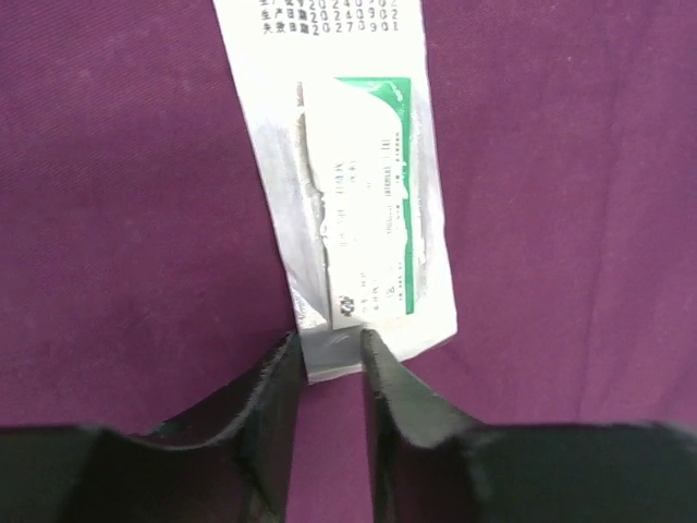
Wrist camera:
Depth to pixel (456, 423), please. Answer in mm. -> 71 mm.
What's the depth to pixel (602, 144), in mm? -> 172 mm.
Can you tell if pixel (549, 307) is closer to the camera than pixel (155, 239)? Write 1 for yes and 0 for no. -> 0
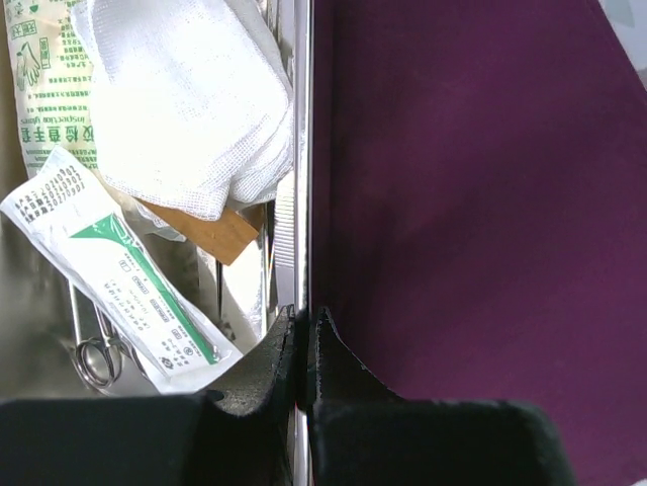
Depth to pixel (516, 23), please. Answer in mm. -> 143 mm.
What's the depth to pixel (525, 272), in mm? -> 162 mm.
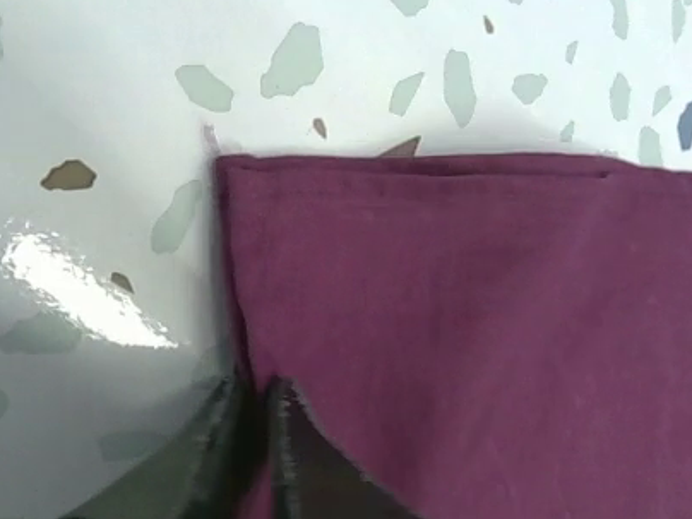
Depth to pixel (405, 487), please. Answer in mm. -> 178 mm.
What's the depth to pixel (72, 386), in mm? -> 129 mm.
